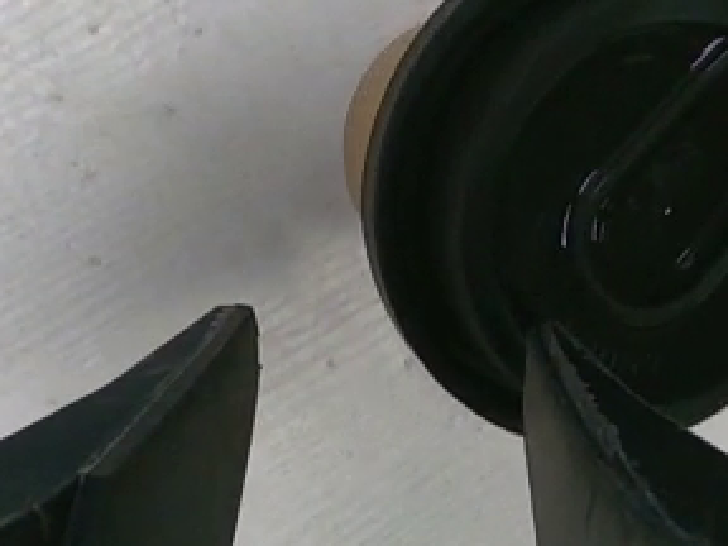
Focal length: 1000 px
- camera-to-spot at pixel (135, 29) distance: 9.1 inches
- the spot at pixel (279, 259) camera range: 9.8 inches
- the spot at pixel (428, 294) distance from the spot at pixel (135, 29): 4.5 inches
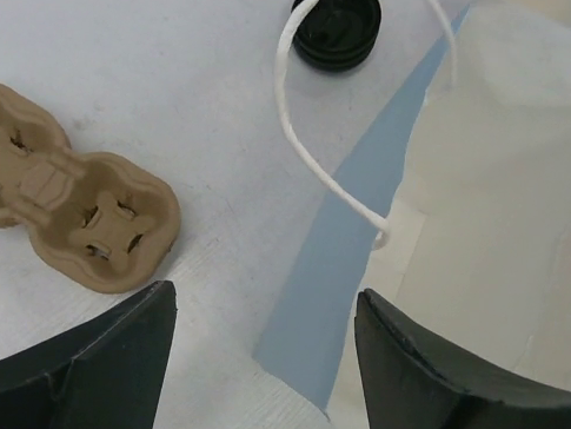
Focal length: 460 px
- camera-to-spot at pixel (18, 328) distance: 15.7 inches
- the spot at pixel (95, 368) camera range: 3.4 inches
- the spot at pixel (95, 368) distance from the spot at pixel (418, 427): 2.4 inches
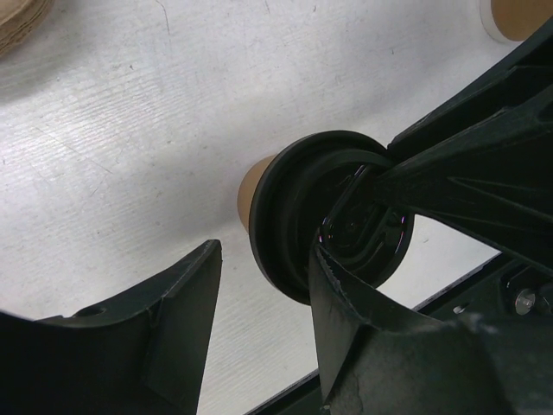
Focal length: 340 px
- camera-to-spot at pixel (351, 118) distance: 10.4 inches
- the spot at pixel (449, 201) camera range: 5.5 inches
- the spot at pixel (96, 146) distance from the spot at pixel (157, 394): 6.9 inches
